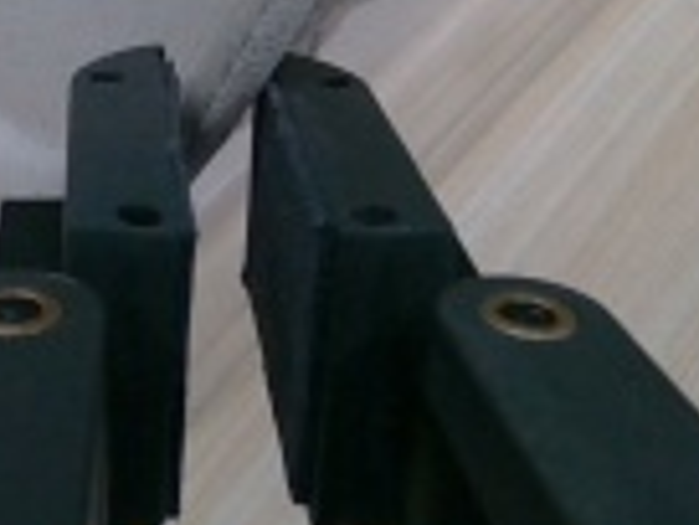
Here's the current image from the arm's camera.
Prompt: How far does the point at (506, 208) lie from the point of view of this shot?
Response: 9.8 inches or so.

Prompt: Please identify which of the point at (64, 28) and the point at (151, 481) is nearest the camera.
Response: Going with the point at (151, 481).

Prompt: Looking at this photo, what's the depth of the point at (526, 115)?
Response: Depth: 10.3 inches.

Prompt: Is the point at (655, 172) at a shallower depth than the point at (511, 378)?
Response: No

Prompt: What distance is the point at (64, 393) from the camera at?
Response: Around 2.6 inches.

